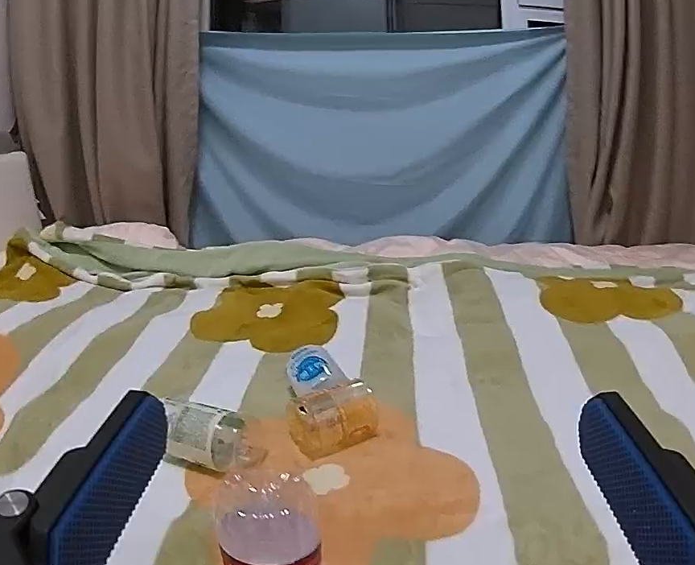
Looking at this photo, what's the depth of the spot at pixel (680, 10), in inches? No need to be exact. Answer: 35 inches
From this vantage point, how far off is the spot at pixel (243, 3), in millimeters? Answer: 1252 millimeters
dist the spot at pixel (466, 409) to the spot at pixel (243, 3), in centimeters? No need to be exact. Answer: 128 centimeters
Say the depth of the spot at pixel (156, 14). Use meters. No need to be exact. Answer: 1.02 meters
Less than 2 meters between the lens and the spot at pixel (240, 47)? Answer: Yes
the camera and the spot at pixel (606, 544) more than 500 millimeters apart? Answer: No
